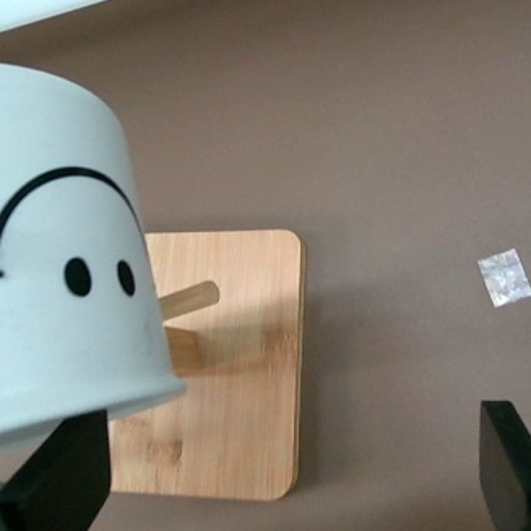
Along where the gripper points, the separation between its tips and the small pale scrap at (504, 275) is 21.4 cm.
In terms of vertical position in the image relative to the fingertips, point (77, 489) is further down.
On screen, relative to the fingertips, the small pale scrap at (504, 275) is higher.
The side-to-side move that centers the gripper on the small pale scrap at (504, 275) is 11.0 cm to the right.
